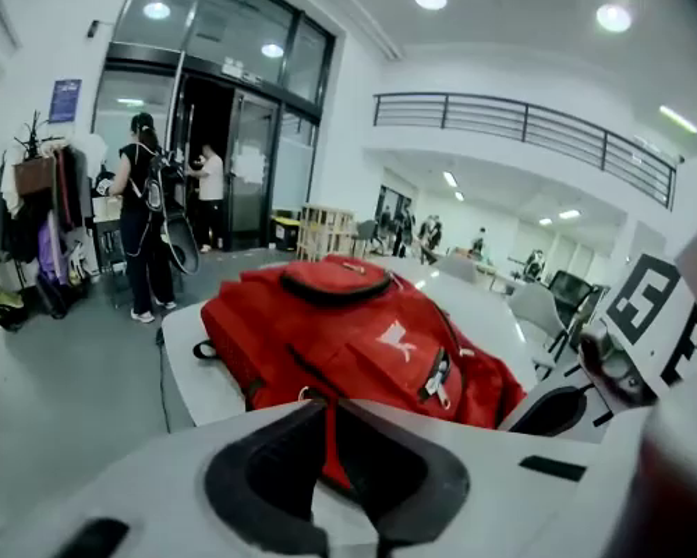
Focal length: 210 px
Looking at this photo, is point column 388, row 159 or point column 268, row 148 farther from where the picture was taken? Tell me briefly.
That's point column 388, row 159.
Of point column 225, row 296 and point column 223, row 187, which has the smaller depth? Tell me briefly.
That would be point column 225, row 296.
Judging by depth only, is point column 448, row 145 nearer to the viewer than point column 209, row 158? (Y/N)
N
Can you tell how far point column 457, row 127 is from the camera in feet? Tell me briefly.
11.1 ft or so.
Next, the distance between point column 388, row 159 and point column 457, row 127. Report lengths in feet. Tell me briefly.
Roughly 7.0 ft in a straight line.
